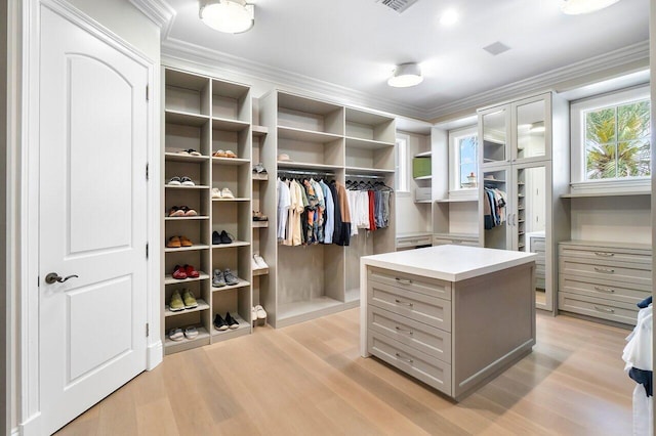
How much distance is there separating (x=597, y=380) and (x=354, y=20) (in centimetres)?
333

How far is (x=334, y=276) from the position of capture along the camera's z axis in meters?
3.88

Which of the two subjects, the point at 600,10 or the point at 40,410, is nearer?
the point at 40,410

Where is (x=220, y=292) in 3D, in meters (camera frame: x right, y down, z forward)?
(-1.13, 0.78, 3.25)

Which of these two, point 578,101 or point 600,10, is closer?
point 600,10

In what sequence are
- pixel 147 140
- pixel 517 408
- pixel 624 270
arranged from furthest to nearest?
pixel 624 270 > pixel 147 140 > pixel 517 408

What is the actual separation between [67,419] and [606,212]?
5.14 meters

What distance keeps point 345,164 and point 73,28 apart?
9.75ft

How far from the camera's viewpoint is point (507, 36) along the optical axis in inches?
115

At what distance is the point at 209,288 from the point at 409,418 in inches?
76.1

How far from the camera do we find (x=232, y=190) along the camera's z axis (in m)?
3.31

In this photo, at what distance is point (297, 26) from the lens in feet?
9.05

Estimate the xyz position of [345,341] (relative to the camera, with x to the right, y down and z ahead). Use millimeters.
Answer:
(165, 1135, 2838)

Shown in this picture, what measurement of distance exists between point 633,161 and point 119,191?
4.97 metres

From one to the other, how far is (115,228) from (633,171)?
4998 millimetres

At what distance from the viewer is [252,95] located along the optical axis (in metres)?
3.49

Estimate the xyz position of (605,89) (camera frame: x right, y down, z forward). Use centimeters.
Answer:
(306, -142, 341)

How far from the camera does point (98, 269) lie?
199 cm

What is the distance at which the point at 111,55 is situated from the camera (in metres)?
2.05

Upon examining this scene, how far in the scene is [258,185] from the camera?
349cm

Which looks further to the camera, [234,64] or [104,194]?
[234,64]

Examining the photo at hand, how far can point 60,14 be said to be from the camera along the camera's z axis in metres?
1.73

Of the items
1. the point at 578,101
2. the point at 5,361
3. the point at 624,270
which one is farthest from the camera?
the point at 578,101
